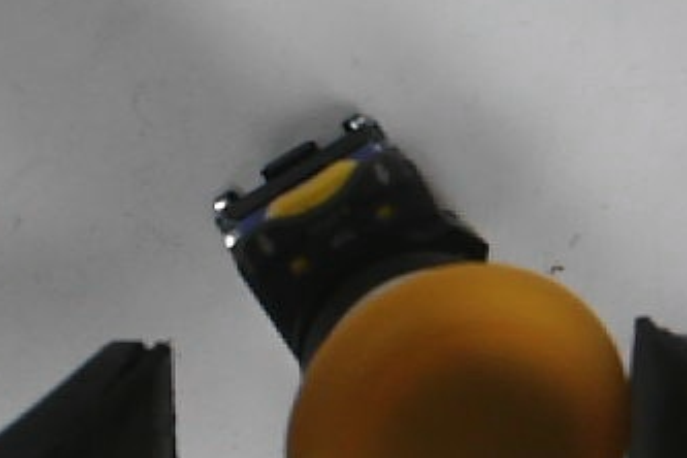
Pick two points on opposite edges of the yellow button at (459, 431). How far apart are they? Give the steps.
Real size ~ 3.8 cm
Opposite edges: (289, 431), (628, 431)
Size in pixels = 628 - 289 = 339 px
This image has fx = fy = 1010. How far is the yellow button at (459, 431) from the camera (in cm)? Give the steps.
Depth = focal length * real size / size in pixels = 1010 * 3.8 / 339 = 11.3 cm
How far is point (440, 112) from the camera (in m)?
0.180
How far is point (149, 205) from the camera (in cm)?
17.0
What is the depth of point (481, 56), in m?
0.180
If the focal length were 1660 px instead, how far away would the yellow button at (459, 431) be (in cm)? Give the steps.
Depth = focal length * real size / size in pixels = 1660 * 3.8 / 339 = 18.6 cm
